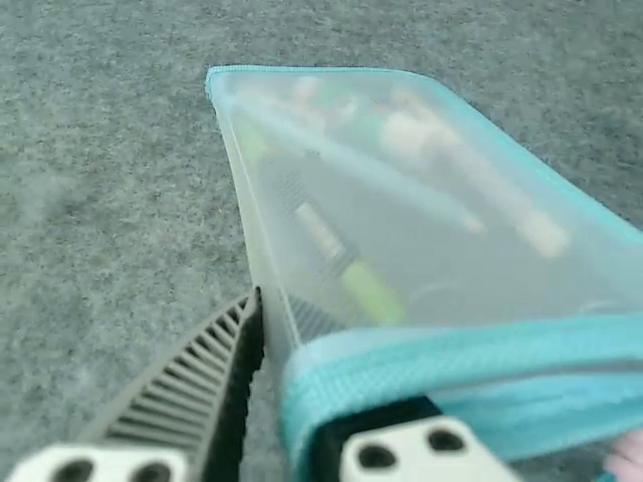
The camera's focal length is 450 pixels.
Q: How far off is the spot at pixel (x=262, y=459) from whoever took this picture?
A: 6.6 inches
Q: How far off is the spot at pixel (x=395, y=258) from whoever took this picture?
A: 7.6 inches
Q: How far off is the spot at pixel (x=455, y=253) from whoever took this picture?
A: 7.8 inches
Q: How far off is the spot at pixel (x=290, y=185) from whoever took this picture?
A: 8.4 inches
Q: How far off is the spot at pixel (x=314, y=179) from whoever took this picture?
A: 8.5 inches
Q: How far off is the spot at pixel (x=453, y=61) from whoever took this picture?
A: 11.5 inches
